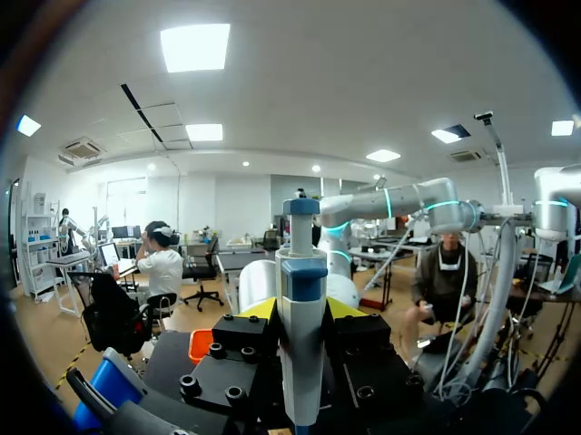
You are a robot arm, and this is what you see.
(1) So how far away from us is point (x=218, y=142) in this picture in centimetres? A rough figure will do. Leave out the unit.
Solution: 310
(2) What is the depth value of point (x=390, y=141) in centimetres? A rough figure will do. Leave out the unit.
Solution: 317
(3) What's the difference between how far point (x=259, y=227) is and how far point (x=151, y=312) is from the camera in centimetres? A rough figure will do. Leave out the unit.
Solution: 437
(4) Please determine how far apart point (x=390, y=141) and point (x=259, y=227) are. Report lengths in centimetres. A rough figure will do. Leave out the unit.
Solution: 397
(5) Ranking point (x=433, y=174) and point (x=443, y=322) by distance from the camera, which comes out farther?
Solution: point (x=433, y=174)
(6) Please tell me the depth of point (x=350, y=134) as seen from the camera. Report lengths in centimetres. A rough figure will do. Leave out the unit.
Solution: 304
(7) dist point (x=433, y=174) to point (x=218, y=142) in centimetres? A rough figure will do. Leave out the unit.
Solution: 623
